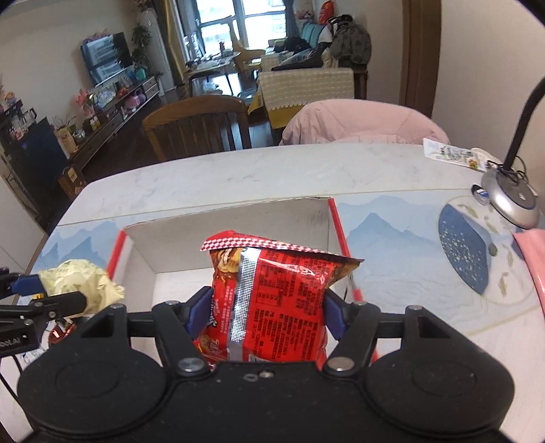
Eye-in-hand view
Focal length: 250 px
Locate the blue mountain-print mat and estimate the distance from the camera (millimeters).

(392, 232), 374 millimetres

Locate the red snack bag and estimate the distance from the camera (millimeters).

(273, 296), 123 millimetres

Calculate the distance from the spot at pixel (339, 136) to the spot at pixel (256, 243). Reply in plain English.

The actual distance between the spot at pixel (339, 136) and the spot at pixel (256, 243) is close to 653 millimetres.

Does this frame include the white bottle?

No.

